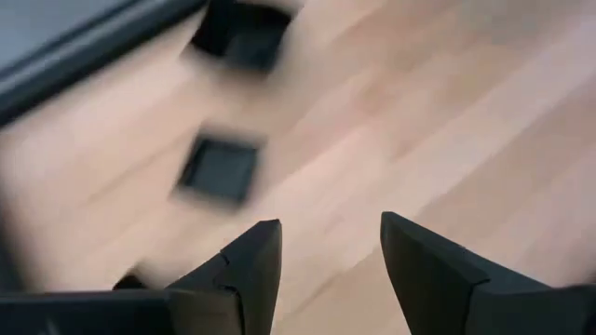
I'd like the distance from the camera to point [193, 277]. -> 6.3 centimeters
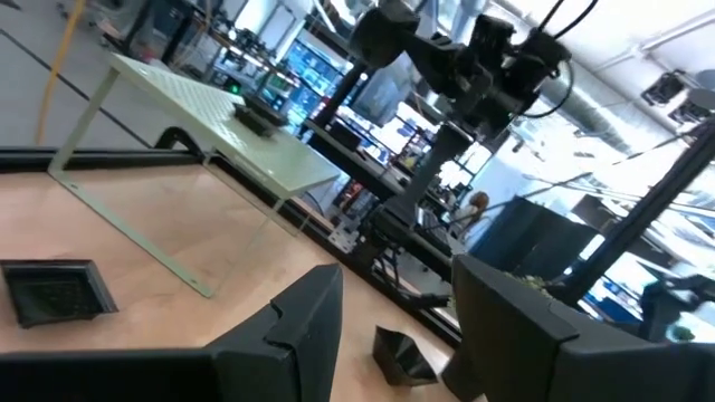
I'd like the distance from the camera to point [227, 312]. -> 39.3 centimeters
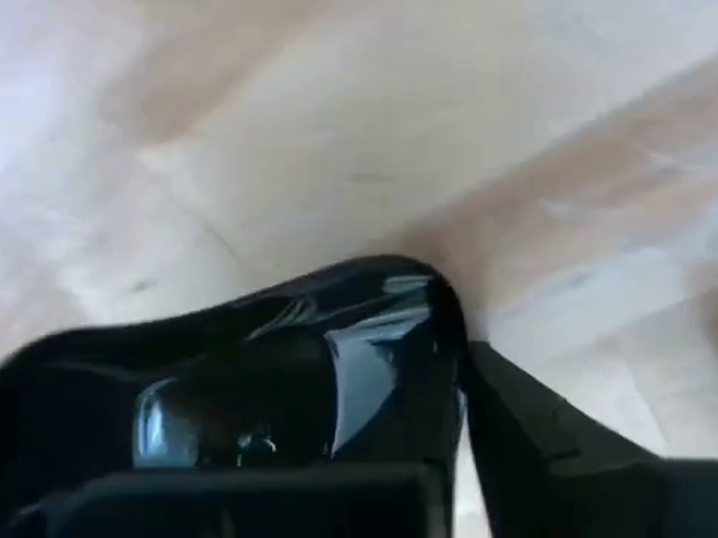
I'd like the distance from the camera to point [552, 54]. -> 7.3 centimeters
